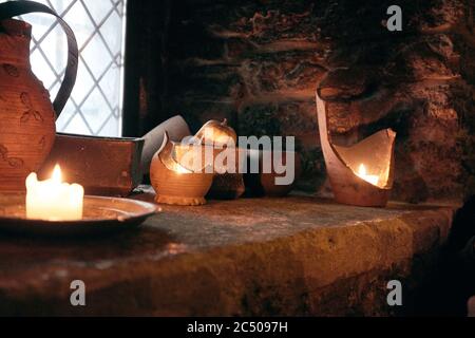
the small clay pot @ (176, 179) observed depth - 4 feet.
sensor-to-lit candle @ (53, 199) distance - 3 feet.
point (166, 273) range from camera - 3 feet.
point (361, 95) depth - 5 feet.
measured depth of point (371, 37) - 5 feet.
